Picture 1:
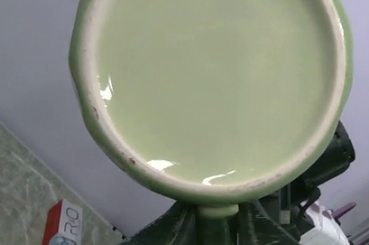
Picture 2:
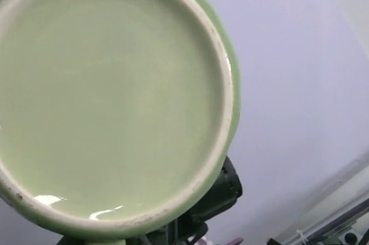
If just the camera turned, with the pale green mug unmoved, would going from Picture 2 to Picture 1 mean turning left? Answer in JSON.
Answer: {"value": "yes"}
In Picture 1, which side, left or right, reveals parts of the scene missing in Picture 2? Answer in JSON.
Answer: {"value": "left"}
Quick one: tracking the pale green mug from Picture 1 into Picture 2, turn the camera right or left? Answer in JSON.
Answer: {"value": "left"}
